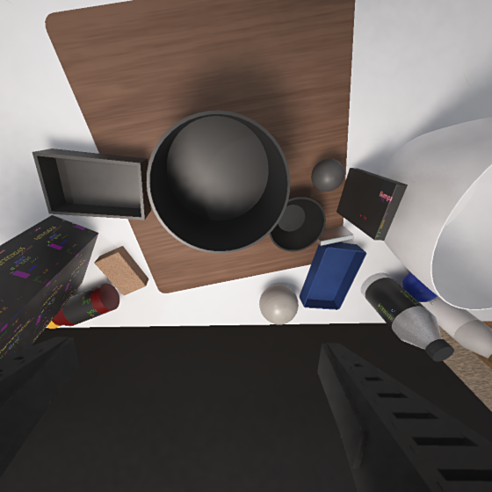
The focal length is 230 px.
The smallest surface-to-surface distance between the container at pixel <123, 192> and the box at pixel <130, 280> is 58mm.
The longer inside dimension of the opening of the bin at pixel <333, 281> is 122mm.
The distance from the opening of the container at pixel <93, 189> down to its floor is 32mm.
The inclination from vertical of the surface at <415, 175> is 8°.
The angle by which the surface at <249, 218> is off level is 90°.
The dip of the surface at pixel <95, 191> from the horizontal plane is 0°.
